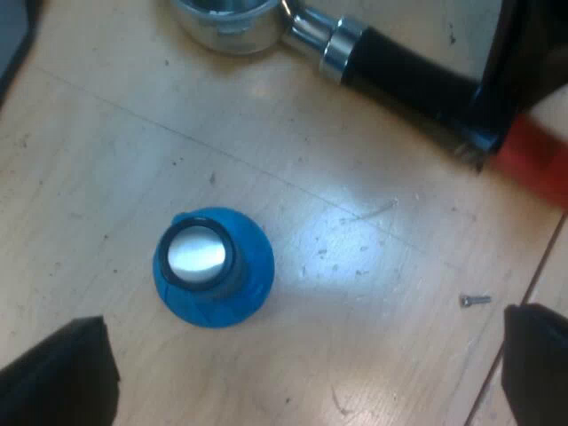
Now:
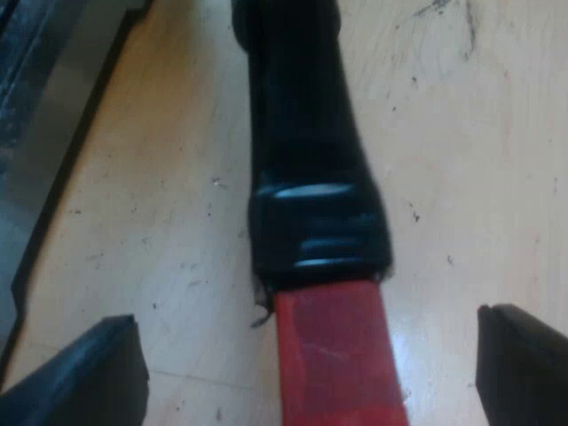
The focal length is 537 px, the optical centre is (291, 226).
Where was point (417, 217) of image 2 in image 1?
[453, 40]
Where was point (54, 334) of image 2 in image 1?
[65, 64]
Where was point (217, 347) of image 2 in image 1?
[224, 118]
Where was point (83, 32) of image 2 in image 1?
out of view
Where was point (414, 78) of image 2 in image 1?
out of view
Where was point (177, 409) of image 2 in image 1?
[175, 165]
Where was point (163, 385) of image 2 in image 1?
[165, 140]
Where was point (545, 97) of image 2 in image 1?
out of view
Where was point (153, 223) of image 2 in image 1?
out of view
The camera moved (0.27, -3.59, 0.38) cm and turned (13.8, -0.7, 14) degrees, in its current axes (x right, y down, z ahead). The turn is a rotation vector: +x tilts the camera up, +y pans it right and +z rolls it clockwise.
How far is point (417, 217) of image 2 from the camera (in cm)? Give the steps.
In image 1: (453, 40)
Lens distortion: small
Without the rotation = (453, 40) rotated by (-13.8, 0.7, -14) degrees = (419, 143)
Shift in y = 143 - 217 = -74 px
Pixels from centre = 143 - 226 = -83 px
Depth = (focal length * move down - pixels from centre * move ahead) / shift = (537 * (-3.59) - (-83) * 0.38) / (-74) = (-1927.83 - (-31.54)) / (-74) = -1896.29 / (-74) = 25.6 cm
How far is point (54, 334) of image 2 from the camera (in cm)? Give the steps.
In image 1: (65, 64)
Lens distortion: small
Without the rotation = (65, 64) rotated by (-13.8, 0.7, -14) degrees = (63, 253)
Shift in y = 253 - 334 = -81 px
Pixels from centre = 253 - 226 = 27 px
Depth = (focal length * move down - pixels from centre * move ahead) / shift = (537 * (-3.59) - 27 * 0.38) / (-81) = (-1927.83 - 10.26) / (-81) = -1938.09 / (-81) = 23.9 cm
